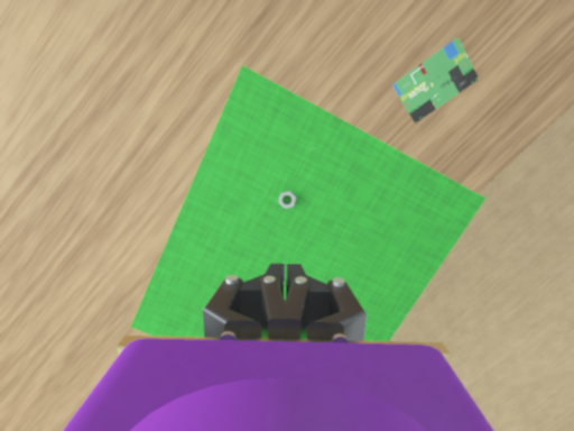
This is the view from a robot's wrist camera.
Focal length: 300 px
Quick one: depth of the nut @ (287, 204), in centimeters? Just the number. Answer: 36.9
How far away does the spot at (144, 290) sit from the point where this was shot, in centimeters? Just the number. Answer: 40.5
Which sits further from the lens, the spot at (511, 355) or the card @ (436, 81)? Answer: spot at (511, 355)
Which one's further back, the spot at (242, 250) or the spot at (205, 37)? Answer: spot at (242, 250)
